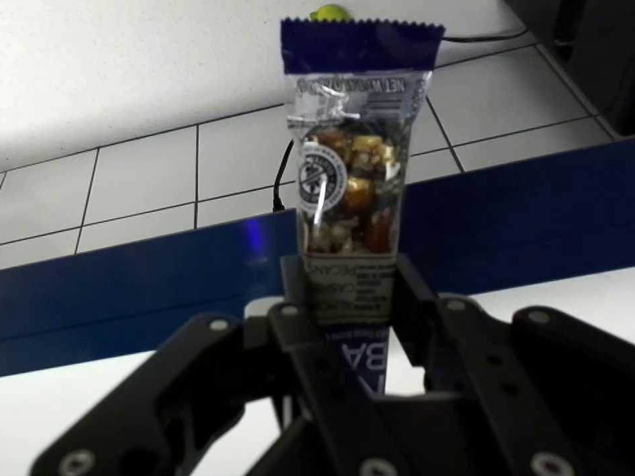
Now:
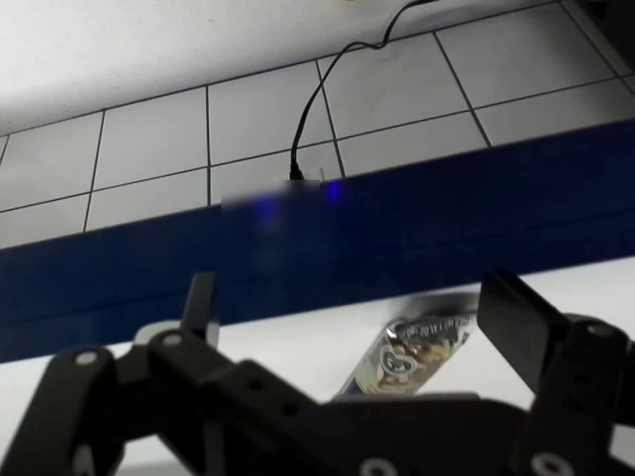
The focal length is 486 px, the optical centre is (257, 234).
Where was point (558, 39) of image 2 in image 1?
[532, 80]
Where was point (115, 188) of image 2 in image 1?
[105, 223]
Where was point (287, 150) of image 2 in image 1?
[270, 187]
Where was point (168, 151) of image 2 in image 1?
[157, 187]
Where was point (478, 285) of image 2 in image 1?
hidden
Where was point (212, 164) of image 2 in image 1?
[200, 199]
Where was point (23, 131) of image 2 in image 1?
[20, 168]
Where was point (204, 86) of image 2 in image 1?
[195, 125]
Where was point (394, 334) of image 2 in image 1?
hidden
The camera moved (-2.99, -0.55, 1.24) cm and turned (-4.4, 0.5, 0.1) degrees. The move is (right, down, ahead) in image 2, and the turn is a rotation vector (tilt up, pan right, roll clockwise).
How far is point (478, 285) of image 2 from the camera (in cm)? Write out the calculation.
Match in image 1: hidden, so can't triangulate
Depth by eye ≈ 20.9 cm
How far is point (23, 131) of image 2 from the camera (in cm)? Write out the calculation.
Match in image 1: (20, 168)
Lens distortion: small
Without the rotation = (20, 168) rotated by (4.4, -0.5, -0.1) degrees = (11, 130)
Shift in x = 11 - 23 = -12 px
Pixels from centre = 11 - 257 = -246 px
Depth = (focal length * move right - pixels from centre * move ahead) / shift = (486 * (-2.99) - (-246) * 1.24) / (-12) = (-1453.14 - (-305.04)) / (-12) = -1148.1 / (-12) = 95.7 cm
